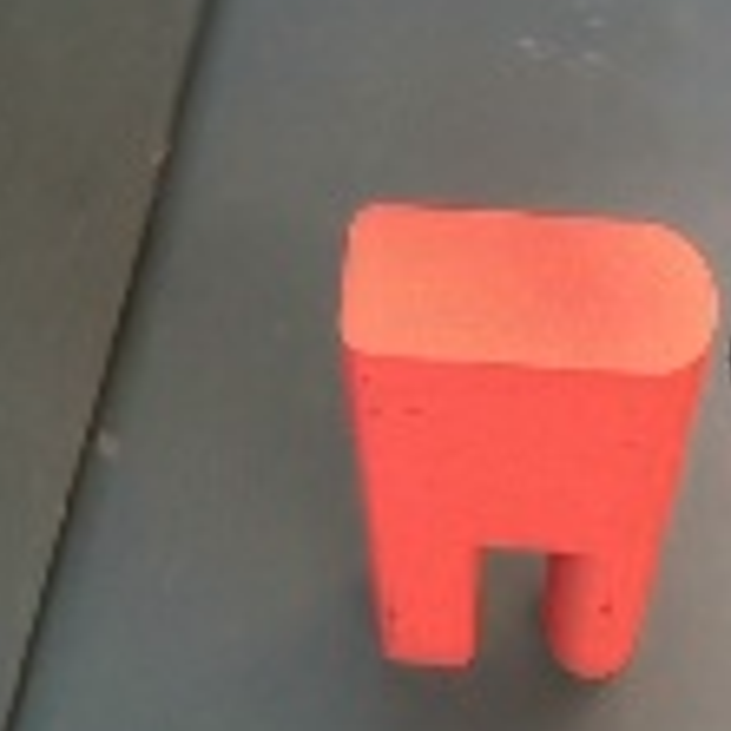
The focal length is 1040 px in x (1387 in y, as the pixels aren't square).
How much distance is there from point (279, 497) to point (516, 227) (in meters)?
0.117

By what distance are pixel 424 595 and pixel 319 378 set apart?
75 mm

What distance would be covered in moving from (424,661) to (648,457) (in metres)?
0.090

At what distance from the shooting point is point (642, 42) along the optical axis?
1.097 ft

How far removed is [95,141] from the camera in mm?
301

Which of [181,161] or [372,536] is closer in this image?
[372,536]

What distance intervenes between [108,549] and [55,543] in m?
0.013

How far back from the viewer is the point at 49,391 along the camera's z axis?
0.273 m

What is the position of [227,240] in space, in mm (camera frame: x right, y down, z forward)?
(-40, -28, 312)

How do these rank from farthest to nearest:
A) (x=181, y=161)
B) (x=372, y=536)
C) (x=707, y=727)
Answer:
(x=181, y=161) → (x=707, y=727) → (x=372, y=536)

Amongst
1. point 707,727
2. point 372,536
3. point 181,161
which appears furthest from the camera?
point 181,161

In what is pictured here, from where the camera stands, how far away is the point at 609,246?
0.572 ft

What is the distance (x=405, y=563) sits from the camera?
0.718 feet

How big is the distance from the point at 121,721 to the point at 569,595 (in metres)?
0.109

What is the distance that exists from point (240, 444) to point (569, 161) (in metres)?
0.120

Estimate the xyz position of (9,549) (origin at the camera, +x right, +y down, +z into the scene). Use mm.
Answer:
(-84, 33, 257)

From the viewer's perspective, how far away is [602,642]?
0.233 m

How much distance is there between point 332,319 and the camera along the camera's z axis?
0.298 metres

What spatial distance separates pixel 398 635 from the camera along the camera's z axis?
24.3cm

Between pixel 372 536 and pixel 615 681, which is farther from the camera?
pixel 615 681

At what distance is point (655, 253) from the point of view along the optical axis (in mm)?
173

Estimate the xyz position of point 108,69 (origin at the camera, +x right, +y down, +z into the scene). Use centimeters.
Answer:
(-7.5, -6.6, 31.0)
